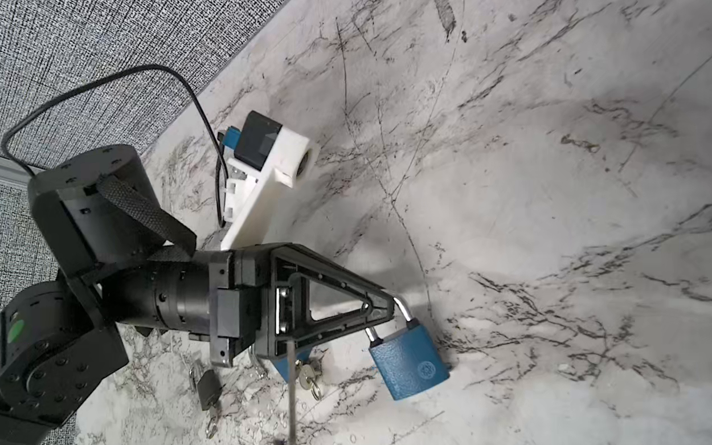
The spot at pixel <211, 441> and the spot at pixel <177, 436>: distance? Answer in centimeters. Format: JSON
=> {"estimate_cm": 7.8}
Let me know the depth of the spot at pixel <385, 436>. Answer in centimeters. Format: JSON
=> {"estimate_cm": 25.5}
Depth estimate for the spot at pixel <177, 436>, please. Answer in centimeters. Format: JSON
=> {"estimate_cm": 41.4}
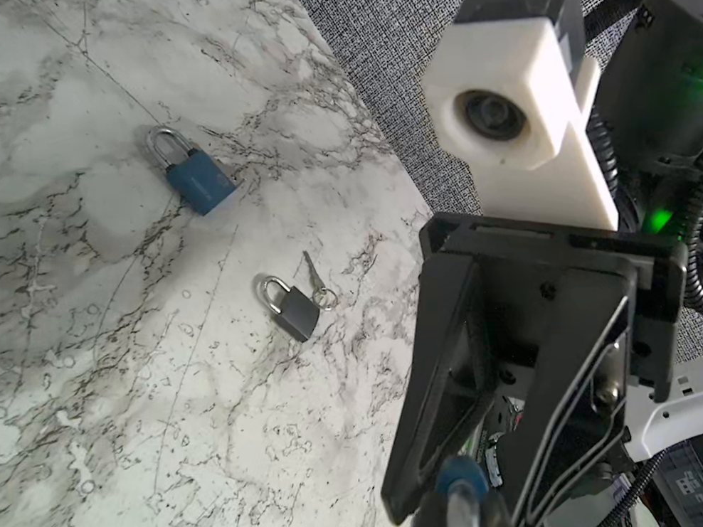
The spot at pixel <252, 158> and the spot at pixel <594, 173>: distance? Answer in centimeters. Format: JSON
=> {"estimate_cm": 34.2}
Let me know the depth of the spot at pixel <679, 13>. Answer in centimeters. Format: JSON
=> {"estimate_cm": 15.8}
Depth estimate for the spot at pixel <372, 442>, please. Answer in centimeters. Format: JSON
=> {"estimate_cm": 38.9}
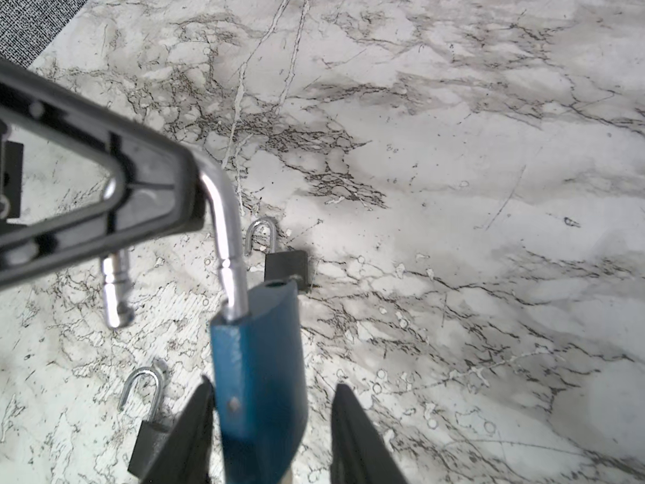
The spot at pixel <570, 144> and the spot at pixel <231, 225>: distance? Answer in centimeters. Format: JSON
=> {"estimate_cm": 27.6}
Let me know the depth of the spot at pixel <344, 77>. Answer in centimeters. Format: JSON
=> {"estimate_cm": 32.7}
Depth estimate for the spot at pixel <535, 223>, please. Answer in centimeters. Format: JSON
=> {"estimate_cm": 25.3}
